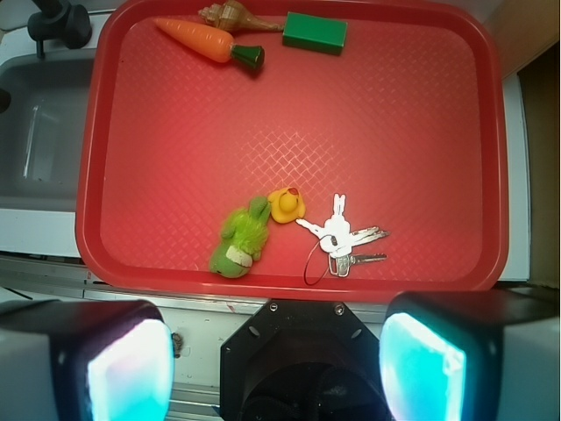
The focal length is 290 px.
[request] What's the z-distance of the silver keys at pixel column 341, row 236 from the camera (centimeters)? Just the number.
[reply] 27.1
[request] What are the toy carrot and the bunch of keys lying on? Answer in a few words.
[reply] A red plastic tray
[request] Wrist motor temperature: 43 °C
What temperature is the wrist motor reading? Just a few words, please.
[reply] 43 °C
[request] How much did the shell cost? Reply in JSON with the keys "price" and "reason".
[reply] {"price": null, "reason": "The photo doesn't show what the shell cost, so I can't tell."}
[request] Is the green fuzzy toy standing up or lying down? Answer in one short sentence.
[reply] The green fuzzy toy is lying down.
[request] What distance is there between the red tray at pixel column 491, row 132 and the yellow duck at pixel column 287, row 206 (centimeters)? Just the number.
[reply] 21.7
